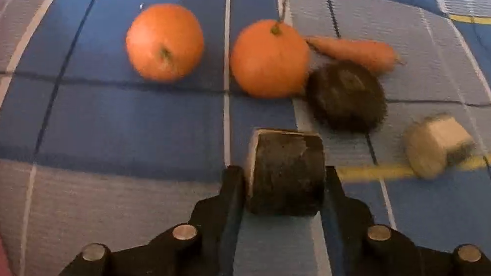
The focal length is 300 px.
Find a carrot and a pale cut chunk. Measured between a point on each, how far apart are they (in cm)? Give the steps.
Carrot: at (356, 52), depth ≈ 18.4 cm
Pale cut chunk: at (436, 144), depth ≈ 13.8 cm
Offset across the image ≈ 6.1 cm
Depth offset = 18.4 − 13.8 = 4.6 cm
Distance = √(offset across the image² + depth offset²) = √(6.1² + 4.6²) = 7.6 cm
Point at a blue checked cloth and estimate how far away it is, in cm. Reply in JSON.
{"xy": [134, 116], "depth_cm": 13.7}
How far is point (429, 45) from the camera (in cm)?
22.9
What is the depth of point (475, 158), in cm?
17.2
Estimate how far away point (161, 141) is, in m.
0.134
